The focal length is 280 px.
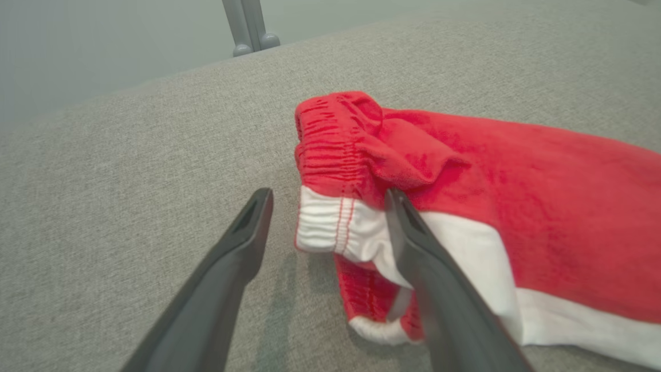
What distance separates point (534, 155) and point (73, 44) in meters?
0.65

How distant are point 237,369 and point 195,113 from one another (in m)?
0.18

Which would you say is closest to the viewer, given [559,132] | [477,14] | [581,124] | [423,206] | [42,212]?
[423,206]

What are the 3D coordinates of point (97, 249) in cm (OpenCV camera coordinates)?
(-12.7, 3.5, 14.5)

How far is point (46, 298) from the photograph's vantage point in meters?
0.13

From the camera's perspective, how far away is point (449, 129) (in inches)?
4.94

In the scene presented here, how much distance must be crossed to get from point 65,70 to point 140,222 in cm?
51.7

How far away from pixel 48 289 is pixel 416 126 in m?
0.20

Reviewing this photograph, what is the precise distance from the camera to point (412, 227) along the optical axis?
0.09 m

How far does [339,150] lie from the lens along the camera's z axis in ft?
0.32

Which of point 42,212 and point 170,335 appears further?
point 42,212

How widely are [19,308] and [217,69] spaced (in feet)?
0.78

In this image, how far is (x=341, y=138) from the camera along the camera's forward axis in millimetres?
99

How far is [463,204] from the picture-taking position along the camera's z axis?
0.09 metres

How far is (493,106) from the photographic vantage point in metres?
0.21

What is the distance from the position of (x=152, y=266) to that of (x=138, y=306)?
1.9 cm

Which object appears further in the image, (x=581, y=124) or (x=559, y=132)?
(x=581, y=124)

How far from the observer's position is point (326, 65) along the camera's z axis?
25.6 cm

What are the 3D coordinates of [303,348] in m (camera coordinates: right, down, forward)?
(-0.011, 0.069, 0.118)

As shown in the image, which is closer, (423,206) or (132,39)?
(423,206)

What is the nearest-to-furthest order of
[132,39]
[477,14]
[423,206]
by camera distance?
[423,206], [477,14], [132,39]

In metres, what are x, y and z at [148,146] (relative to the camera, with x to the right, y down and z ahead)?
(-0.130, -0.028, 0.193)

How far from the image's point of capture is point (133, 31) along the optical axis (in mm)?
462
